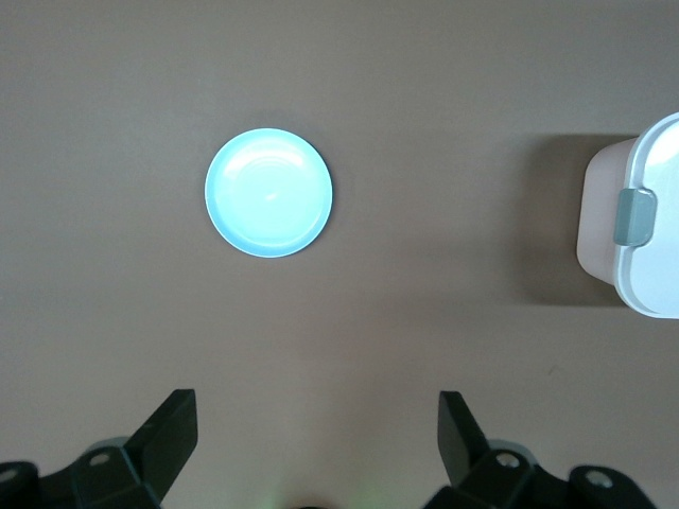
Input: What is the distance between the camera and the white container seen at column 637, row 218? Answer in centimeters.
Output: ~46.0 cm
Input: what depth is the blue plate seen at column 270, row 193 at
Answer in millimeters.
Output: ~608 mm
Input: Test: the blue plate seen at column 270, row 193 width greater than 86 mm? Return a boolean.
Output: true
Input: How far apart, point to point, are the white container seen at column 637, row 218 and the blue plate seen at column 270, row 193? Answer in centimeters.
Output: ~46.7 cm
